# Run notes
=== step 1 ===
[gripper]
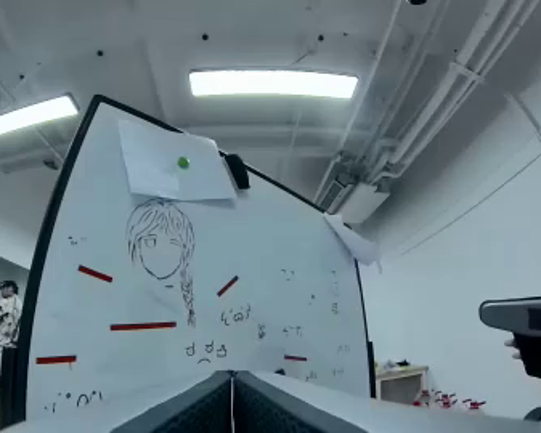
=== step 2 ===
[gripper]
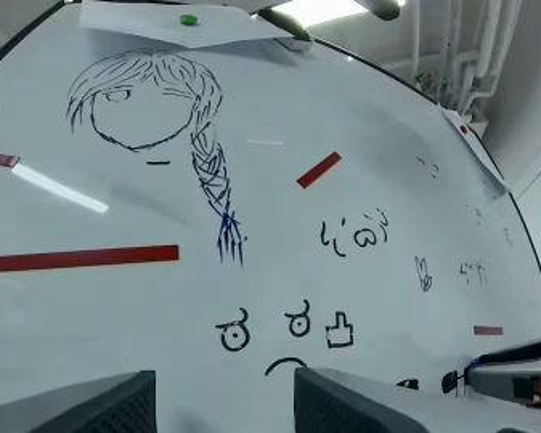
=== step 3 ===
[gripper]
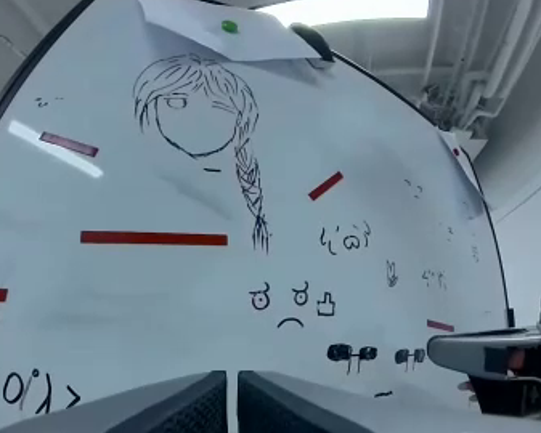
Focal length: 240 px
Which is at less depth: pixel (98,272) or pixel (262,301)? pixel (98,272)
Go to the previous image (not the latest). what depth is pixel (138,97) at 0.204 m
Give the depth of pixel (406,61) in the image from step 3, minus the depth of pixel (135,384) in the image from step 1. 1.940 m
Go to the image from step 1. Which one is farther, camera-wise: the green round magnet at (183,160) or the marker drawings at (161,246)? the green round magnet
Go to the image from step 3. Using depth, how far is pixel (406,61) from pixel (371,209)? 2.790 m
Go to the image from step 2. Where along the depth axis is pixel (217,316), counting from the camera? 0.134 m
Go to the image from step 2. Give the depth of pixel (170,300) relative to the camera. 0.127 m
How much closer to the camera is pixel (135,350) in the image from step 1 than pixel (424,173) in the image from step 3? 0.173 m
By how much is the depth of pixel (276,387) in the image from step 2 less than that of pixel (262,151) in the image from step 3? 0.162 m
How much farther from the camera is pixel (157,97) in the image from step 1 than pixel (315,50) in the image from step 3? 1.999 m
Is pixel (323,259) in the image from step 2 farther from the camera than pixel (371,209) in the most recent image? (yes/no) no
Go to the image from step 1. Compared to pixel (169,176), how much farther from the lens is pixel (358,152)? 2.606 m
